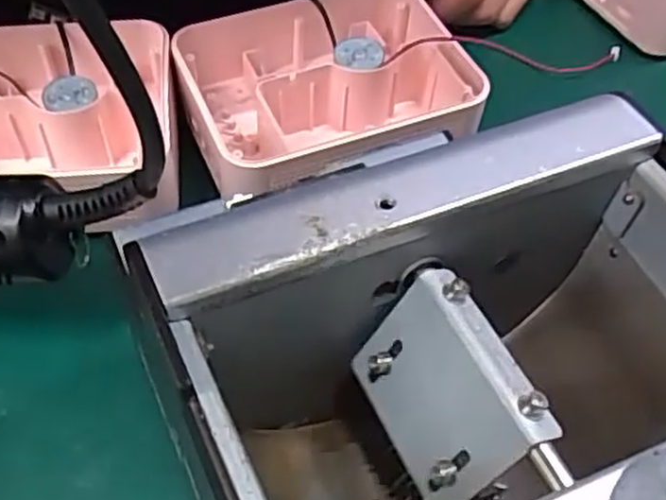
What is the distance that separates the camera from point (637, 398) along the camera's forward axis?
202mm

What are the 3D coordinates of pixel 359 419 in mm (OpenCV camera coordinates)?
(7, 45, 196)

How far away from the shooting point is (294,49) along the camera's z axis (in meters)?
0.390

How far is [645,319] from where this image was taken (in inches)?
7.64

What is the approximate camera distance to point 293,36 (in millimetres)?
384

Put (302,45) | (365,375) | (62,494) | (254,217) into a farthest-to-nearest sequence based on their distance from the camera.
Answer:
(302,45) → (62,494) → (365,375) → (254,217)

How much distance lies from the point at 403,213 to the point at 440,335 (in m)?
0.029

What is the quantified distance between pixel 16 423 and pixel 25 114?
136 mm

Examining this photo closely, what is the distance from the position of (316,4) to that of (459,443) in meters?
0.275

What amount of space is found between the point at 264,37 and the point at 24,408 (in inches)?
8.43

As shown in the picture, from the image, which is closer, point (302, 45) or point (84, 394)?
point (84, 394)

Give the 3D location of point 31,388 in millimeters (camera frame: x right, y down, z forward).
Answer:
(-119, 55, 282)

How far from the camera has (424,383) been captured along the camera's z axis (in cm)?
16.9

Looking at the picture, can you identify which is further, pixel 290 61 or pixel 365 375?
pixel 290 61

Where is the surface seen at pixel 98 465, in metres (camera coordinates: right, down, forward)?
(-0.088, 0.080, 0.268)

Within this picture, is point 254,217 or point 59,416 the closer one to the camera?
point 254,217

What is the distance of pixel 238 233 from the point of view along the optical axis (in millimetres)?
156

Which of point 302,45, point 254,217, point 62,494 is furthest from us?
point 302,45

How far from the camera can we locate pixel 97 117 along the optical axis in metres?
0.327

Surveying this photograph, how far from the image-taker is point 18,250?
0.779 ft

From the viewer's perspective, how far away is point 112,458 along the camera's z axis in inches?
10.59

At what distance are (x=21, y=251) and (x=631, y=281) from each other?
0.184 metres

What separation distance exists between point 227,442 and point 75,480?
0.162 m
